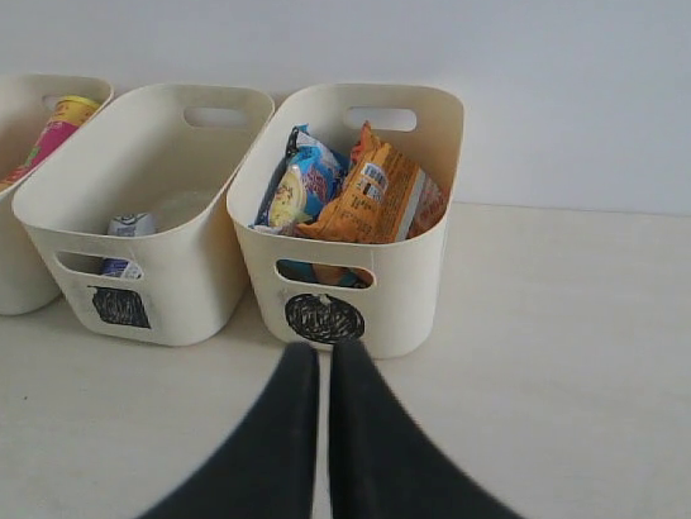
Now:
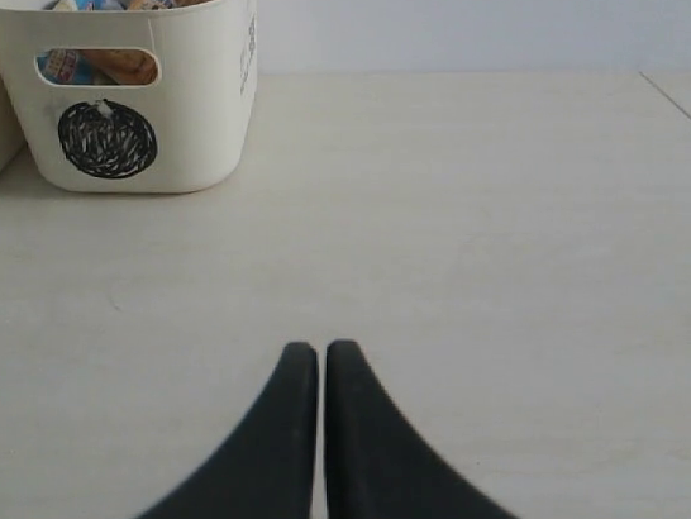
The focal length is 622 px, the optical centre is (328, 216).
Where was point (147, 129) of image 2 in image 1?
[357, 317]
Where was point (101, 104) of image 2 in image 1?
[323, 296]
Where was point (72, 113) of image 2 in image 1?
[299, 299]
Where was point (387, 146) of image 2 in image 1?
[578, 317]
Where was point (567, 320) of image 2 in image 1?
out of view
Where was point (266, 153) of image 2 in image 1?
[456, 313]
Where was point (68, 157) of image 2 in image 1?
[291, 325]
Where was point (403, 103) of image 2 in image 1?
[596, 255]
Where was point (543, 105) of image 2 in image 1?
out of view
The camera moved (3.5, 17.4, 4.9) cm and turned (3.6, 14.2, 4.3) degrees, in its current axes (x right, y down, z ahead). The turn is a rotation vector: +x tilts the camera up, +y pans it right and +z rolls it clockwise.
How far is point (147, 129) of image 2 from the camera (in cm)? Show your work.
Same point in image 1: (357, 317)
Lens distortion: small
Without the rotation = (357, 317) rotated by (-3.6, -14.2, -4.3) degrees = (210, 363)
Disparity in y = 363 - 129 = 234 px
Pixels from centre = 363 - 216 = 147 px
Depth = (focal length * move down - pixels from centre * move ahead) / disparity = (622 * 17.4 - 147 * 4.9) / 234 = (10822.8 - 720.3) / 234 = 10102.5 / 234 = 43.2 cm
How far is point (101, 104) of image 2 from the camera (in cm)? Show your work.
Same point in image 1: (323, 296)
Lens distortion: small
Without the rotation = (323, 296) rotated by (-3.6, -14.2, -4.3) degrees = (172, 346)
Disparity in y = 346 - 104 = 242 px
Pixels from centre = 346 - 216 = 130 px
Depth = (focal length * move down - pixels from centre * move ahead) / disparity = (622 * 17.4 - 130 * 4.9) / 242 = (10822.8 - 637) / 242 = 10185.8 / 242 = 42.1 cm
